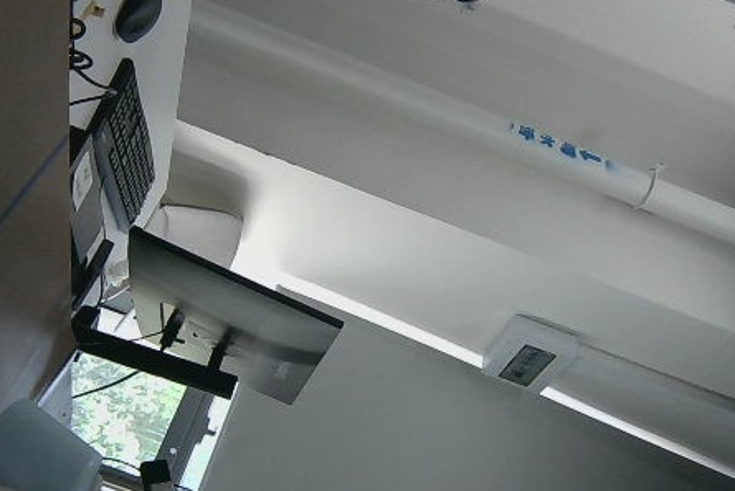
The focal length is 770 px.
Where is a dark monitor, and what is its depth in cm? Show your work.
Position in the image: (233, 326)
Opposite edges: (130, 279), (315, 364)
Span in the image = sqrt((315 - 130)^2 + (364 - 279)^2) = 204 px
Physical span: about 31.1 cm
Distance from the camera = focal length * physical span / span in the image = 770 * 31.1 / 204 = 117.4 cm
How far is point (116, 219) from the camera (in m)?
1.466
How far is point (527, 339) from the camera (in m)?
2.658
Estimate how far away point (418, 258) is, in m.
2.590
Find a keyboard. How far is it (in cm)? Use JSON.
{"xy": [119, 133], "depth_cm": 122.4}
